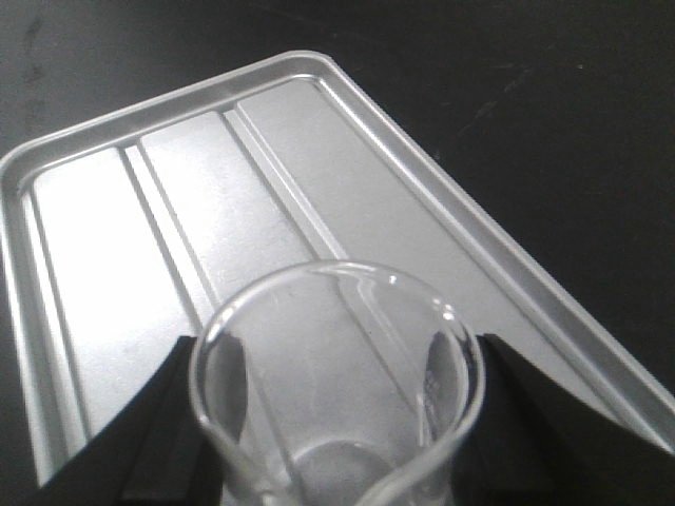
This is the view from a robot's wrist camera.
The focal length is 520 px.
camera proximity the surface at column 239, row 158 vs the surface at column 554, row 444 - The surface at column 554, row 444.
the surface at column 559, row 152 vs the surface at column 147, row 283 nearer camera - The surface at column 147, row 283.
the surface at column 535, row 443 distance from lens - 78 millimeters.
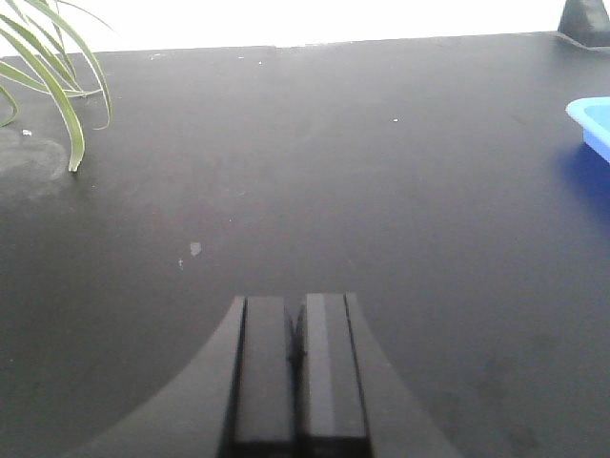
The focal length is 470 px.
camera proximity the surface at column 430, row 131 vs the surface at column 476, row 383 - The surface at column 476, row 383.
the surface at column 289, row 117 vs the surface at column 481, row 167 nearer camera - The surface at column 481, row 167.
the surface at column 536, row 17 distance from lens - 761 millimeters.
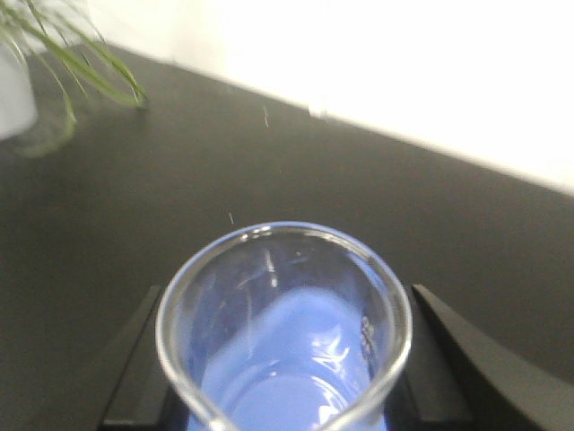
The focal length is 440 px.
camera proximity the surface at column 135, row 227 vs the surface at column 508, row 293 - The surface at column 508, row 293.
the surface at column 295, row 389 vs the surface at column 157, row 329 nearer camera - The surface at column 157, row 329.
the surface at column 367, row 405 distance from lens - 81 millimeters.
